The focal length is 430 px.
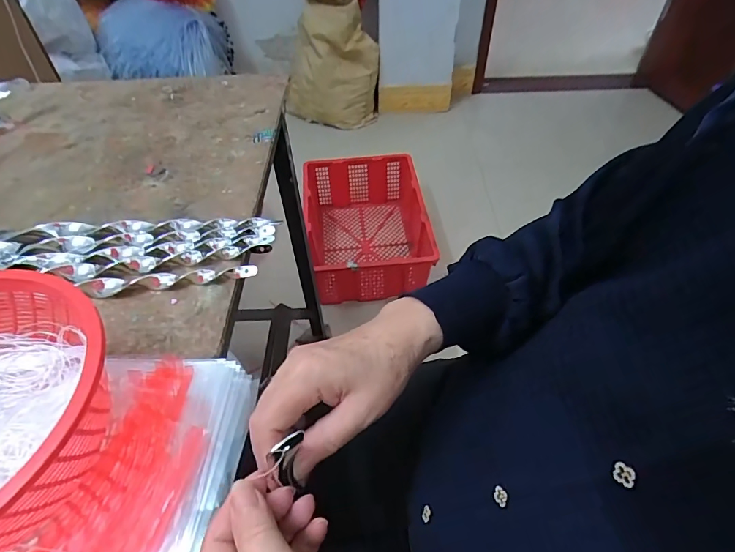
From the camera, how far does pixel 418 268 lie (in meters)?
1.159

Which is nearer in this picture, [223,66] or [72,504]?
[72,504]

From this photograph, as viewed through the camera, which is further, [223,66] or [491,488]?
[223,66]

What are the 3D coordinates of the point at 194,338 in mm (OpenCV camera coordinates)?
(-141, 51, 345)

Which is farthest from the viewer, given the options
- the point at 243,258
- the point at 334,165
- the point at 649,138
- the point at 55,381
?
the point at 649,138

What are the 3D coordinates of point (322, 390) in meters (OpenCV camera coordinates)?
(-0.028, 0.071, 0.265)

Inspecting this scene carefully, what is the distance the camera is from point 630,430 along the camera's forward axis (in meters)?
0.214

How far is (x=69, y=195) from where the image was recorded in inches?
18.72

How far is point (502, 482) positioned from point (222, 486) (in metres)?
0.175

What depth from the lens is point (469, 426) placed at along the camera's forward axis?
12.28 inches

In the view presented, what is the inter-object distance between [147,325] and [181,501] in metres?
0.150

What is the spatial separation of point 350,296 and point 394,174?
0.514 m

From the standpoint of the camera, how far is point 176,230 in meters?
0.417

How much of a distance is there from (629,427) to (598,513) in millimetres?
45

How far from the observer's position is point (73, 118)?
59.5cm

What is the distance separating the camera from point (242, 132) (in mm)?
551

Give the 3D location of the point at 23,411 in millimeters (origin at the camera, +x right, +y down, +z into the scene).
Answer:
(-218, 85, 269)

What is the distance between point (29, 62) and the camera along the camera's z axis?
957 mm

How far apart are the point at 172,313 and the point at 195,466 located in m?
0.138

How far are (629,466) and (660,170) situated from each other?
218 millimetres

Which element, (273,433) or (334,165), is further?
(334,165)

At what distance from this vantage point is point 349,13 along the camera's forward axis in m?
1.708

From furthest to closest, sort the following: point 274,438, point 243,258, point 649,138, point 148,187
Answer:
point 649,138 > point 148,187 > point 243,258 > point 274,438
